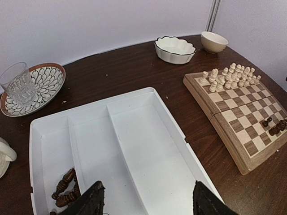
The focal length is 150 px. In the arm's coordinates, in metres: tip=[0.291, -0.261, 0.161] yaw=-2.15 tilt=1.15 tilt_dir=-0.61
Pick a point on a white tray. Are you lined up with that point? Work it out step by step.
White tray: at (148, 147)
Going straight down, the gripper lands at: (141, 208)
Error right in the picture ≈ 0.008 m
Error up in the picture ≈ 0.108 m
Picture right, in the arm's axes = (cos(yaw), sin(yaw)) = (cos(-2.15), sin(-2.15)) = (-0.547, -0.837)
Picture up, in the arm's axes = (-sin(yaw), cos(yaw)) = (0.837, -0.547)
Move = error right * picture right + error up * picture up = 0.008 * (-0.547, -0.837) + 0.108 * (0.837, -0.547) = (0.086, -0.066) m
Goal = tip + move = (0.291, -0.261) + (0.086, -0.066) = (0.377, -0.327) m
Length of the move = sqrt(0.086^2 + (-0.066)^2) = 0.108 m
Lined up (within 0.02 m)? 0.108 >= 0.02, so no
